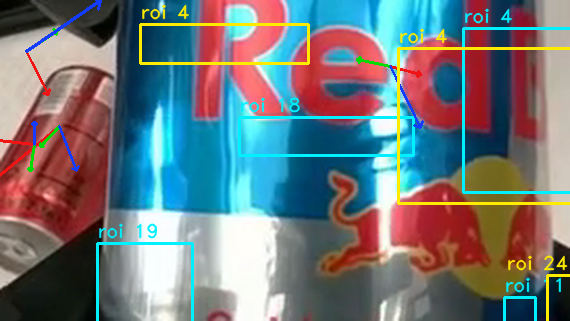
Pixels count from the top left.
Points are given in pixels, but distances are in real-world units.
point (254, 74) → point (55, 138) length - 32.8 cm
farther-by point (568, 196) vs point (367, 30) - 24.6 cm
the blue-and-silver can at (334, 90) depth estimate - 6.6 cm
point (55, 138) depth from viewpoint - 36.9 cm
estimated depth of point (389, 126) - 6.6 cm
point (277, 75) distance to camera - 6.7 cm
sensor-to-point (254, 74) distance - 6.7 cm
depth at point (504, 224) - 6.9 cm
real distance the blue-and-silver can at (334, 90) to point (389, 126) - 0.6 cm
